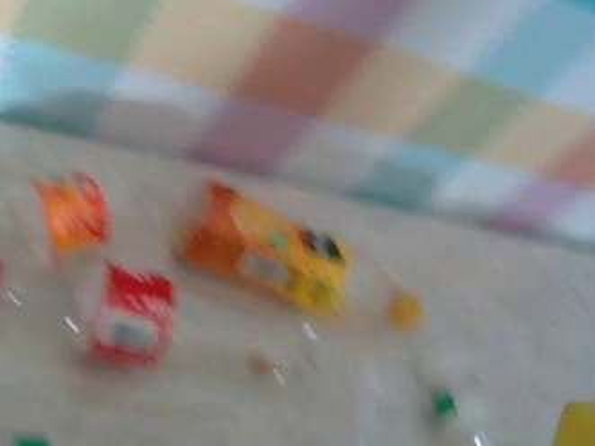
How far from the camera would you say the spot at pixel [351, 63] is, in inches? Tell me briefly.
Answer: Depth: 22.2 in.
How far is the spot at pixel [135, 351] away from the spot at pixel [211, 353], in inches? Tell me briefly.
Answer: Best guess: 3.4 in.
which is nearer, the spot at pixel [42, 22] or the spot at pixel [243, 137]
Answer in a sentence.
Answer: The spot at pixel [42, 22] is closer to the camera.
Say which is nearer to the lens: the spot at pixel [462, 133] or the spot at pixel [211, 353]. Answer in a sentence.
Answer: The spot at pixel [211, 353] is nearer.
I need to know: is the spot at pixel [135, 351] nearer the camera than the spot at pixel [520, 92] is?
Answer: yep
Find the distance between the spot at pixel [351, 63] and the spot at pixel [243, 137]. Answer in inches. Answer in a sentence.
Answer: My estimate is 4.5 in.
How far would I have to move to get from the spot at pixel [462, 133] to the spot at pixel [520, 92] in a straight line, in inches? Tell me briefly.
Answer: About 2.4 in.
